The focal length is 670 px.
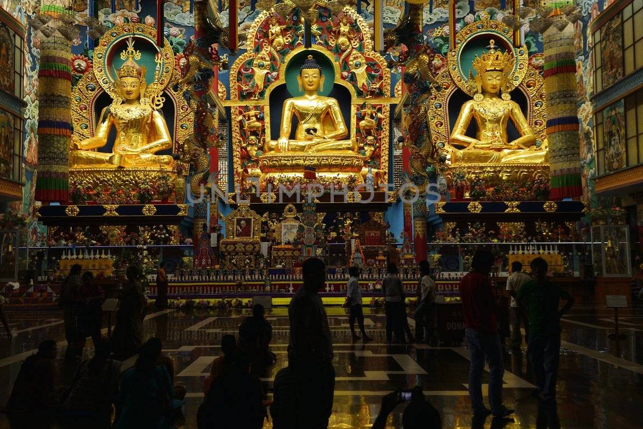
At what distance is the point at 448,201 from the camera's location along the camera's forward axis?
76.5 ft

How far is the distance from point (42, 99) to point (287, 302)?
466 inches

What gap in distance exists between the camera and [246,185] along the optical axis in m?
24.8

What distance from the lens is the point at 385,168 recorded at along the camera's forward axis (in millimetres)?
25539

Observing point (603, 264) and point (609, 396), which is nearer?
point (609, 396)

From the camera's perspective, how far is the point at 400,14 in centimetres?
2753

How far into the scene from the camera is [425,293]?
10.3 metres

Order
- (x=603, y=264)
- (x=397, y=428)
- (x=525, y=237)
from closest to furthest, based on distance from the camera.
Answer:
(x=397, y=428)
(x=603, y=264)
(x=525, y=237)

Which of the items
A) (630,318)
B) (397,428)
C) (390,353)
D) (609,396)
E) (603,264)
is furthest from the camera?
(603,264)

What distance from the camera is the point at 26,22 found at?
23563 mm

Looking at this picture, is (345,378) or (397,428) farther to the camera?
(345,378)

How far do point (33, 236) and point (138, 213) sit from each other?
4.14m

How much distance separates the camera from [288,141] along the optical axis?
25.7 m

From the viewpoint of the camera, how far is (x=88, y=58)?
2546cm

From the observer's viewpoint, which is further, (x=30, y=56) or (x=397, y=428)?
(x=30, y=56)

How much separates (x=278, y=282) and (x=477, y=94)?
11980 mm

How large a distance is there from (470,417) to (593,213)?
16.2 meters

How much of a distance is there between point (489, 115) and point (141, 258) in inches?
536

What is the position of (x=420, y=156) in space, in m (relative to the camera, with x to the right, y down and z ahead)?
(3.36, -1.96, 22.79)

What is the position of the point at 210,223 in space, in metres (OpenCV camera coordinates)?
(-3.90, 0.31, 23.69)

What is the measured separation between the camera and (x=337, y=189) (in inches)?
953

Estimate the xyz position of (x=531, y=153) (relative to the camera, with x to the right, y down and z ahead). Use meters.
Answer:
(7.58, -2.22, 24.44)

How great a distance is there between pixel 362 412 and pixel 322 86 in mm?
21732
